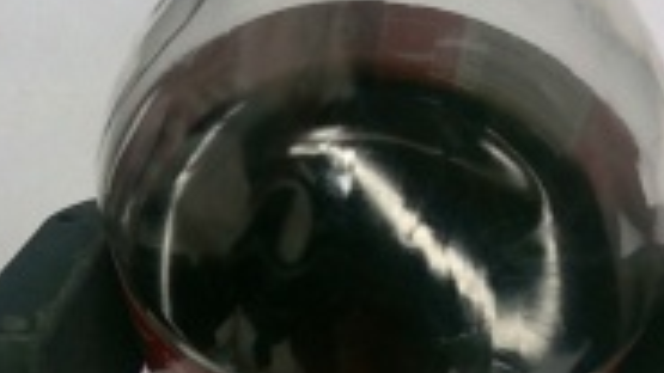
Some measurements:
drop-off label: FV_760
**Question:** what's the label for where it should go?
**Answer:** FV_760

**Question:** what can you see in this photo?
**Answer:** a shiny clear rounded thing, dark and reddish inside, with dark shapes at the lower corners

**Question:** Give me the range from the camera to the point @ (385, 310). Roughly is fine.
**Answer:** 7 centimetres or so.

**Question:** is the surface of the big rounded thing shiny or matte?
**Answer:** shiny, with bright reflections

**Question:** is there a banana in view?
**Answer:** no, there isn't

